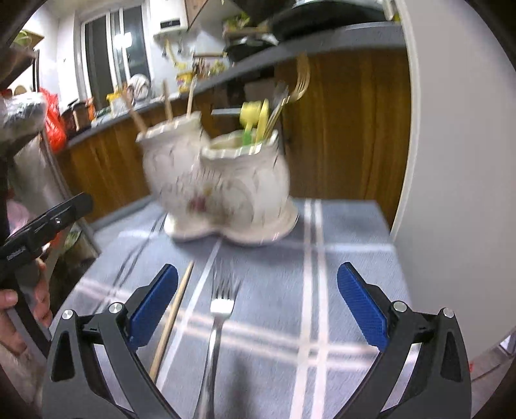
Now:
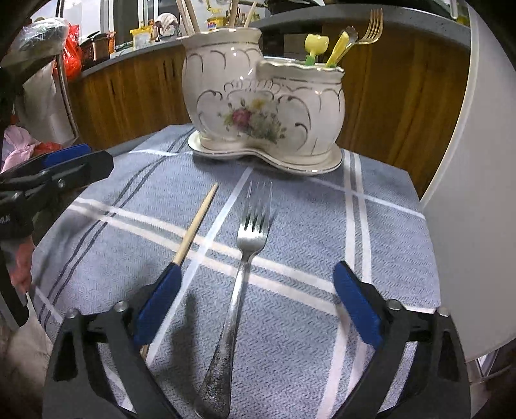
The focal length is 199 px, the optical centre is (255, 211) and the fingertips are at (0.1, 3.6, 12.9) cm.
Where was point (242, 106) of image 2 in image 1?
[196, 194]
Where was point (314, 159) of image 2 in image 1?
[268, 226]
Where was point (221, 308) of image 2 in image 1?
[202, 363]
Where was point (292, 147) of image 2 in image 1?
[245, 223]
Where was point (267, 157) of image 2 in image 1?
[228, 233]
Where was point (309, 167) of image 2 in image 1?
[266, 235]
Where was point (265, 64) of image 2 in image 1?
[204, 157]
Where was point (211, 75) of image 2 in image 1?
[165, 171]
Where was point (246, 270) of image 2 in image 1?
[218, 332]
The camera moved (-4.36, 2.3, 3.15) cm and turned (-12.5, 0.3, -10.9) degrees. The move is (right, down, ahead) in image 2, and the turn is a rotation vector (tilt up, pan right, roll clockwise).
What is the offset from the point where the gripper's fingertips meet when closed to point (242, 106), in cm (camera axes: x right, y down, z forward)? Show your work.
In image 1: (196, 194)
Lens distortion: large, but it has little effect on this depth
Without the rotation = (196, 194) rotated by (12.5, -0.3, 10.9) degrees = (201, 137)
Shift in x = 201 - 242 = -41 px
Pixels from centre = 201 - 255 = -54 px
Depth = (focal length * move right - pixels from centre * move ahead) / shift = (199 * (-4.36) - (-54) * 3.15) / (-41) = (-867.64 - (-170.1)) / (-41) = -697.54 / (-41) = 17.0 cm
Right of the camera ~ -1.3 cm
Down from the camera ~ -10.0 cm
Offset = (right, down, depth) - fingertips = (-1.3, -10.0, 17.0) - (0.1, 3.6, 12.9) = (-1.4, -13.6, 4.1) cm
If I closed now, would that point be between the fingertips? no
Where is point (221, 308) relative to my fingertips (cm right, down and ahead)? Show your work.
In image 1: (202, 363)
Lens distortion: too large to triangulate
Depth by eye ~ 11.7 cm
Right of the camera ~ -2.2 cm
Down from the camera ~ 6.3 cm
Offset = (right, down, depth) - fingertips = (-2.2, 6.3, 11.7) - (0.1, 3.6, 12.9) = (-2.3, 2.7, -1.2) cm
If I closed now, would that point be between the fingertips? no
